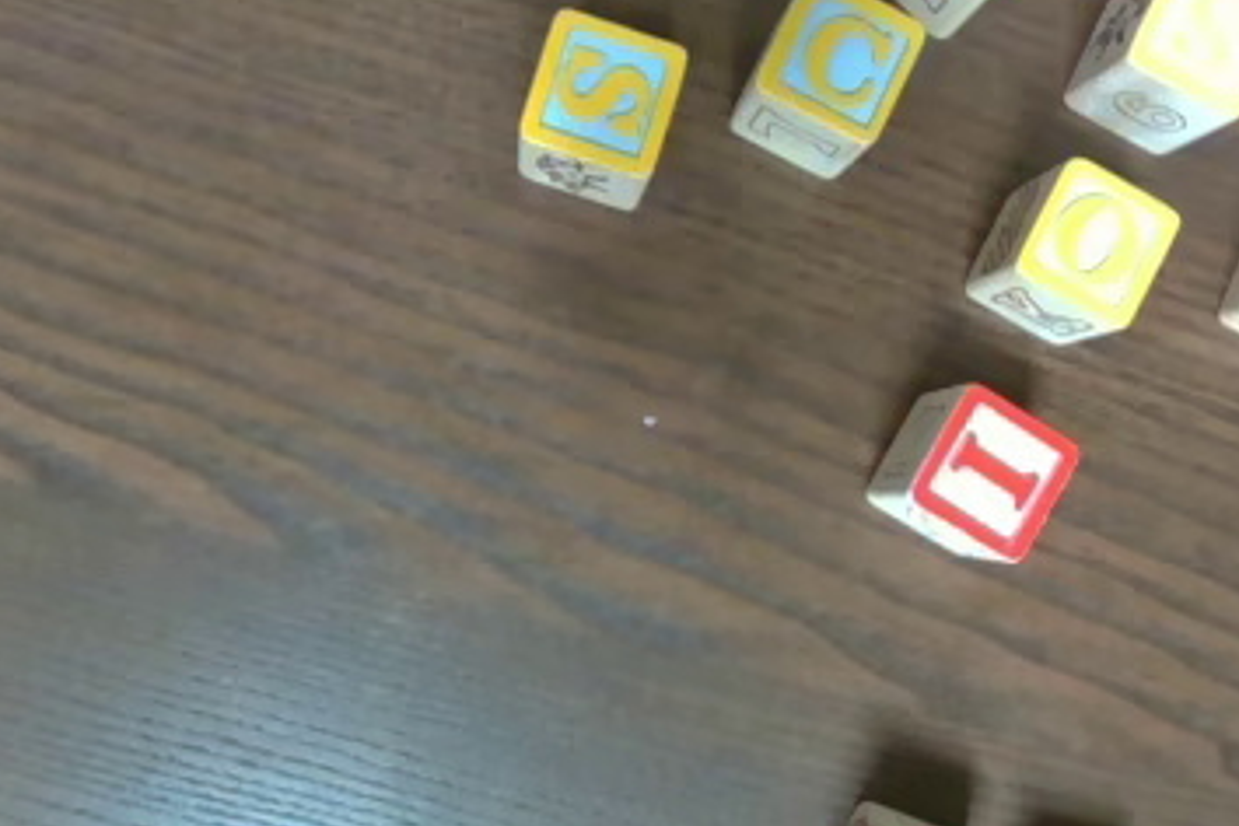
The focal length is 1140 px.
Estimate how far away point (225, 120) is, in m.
0.266
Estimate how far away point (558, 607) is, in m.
0.275
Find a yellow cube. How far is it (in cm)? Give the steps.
Pixel: (610, 71)
Endpoints: (573, 189), (626, 30)
Apparent size = sqrt((626 - 573)^2 + (189 - 30)^2) = 168 px
Real size: about 3.5 cm
Distance from the camera = focal length * real size / apparent size = 1140 * 3.5 / 168 = 23.8 cm
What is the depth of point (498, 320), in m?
0.272
